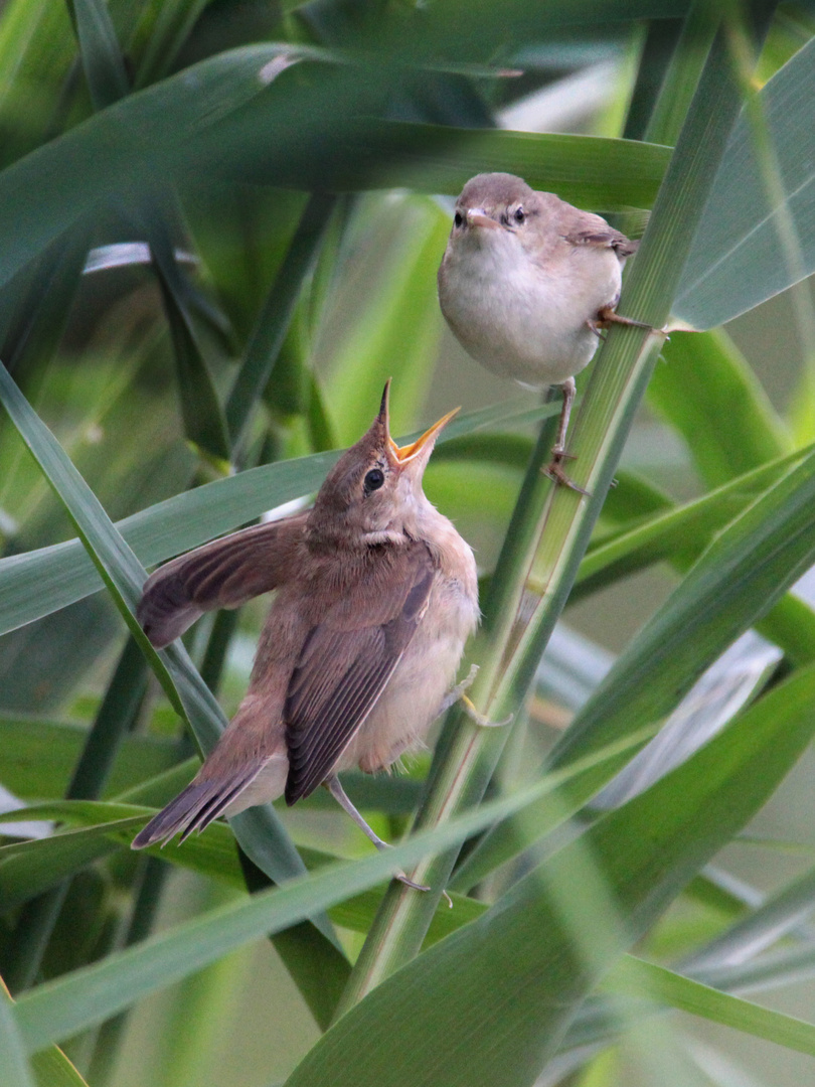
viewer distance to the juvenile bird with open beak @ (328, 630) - 14.5 inches
